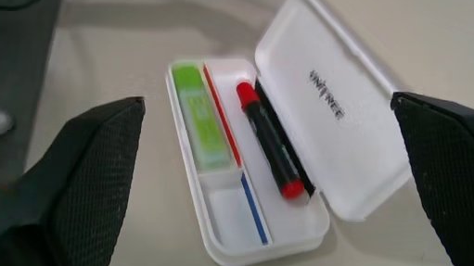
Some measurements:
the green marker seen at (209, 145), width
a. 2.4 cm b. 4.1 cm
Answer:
a
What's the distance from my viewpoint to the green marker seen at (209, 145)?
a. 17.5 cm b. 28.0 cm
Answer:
b
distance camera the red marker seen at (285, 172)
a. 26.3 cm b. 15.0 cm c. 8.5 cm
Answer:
a
